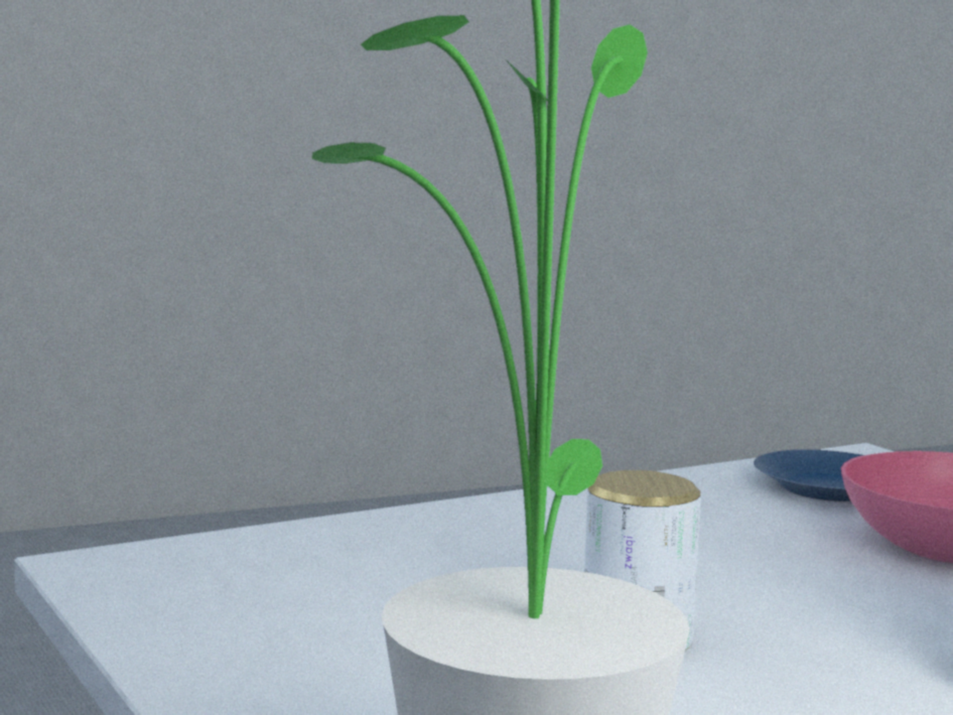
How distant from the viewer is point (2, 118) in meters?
3.565

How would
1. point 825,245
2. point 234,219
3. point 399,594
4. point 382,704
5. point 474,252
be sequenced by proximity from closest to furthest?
point 474,252
point 399,594
point 382,704
point 234,219
point 825,245

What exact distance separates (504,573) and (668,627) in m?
0.099

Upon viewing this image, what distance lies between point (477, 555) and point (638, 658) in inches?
20.75

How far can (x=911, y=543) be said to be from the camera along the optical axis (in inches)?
44.69

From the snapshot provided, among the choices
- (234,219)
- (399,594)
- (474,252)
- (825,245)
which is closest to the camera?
(474,252)

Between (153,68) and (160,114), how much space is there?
118 millimetres

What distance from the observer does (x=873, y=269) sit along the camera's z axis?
185.37 inches

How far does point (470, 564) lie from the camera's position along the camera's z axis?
1114 mm

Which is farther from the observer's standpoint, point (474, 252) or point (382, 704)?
point (382, 704)

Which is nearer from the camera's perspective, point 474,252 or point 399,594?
point 474,252

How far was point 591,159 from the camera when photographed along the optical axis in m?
4.229

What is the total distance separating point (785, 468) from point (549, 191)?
0.851 m

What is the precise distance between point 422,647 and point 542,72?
9.81 inches

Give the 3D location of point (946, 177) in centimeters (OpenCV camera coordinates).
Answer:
(154.8, -59.3, 475.9)

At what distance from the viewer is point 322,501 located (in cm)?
408.8

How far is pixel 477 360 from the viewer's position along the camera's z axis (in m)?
4.202

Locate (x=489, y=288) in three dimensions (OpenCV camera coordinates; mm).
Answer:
(6, -30, 628)

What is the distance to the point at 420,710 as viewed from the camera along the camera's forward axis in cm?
62.3

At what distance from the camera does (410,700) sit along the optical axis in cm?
62.8

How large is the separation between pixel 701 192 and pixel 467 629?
3869 millimetres

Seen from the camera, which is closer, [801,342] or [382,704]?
[382,704]

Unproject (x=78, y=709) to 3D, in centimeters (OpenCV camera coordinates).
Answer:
(-74.7, 66.1, 271.4)
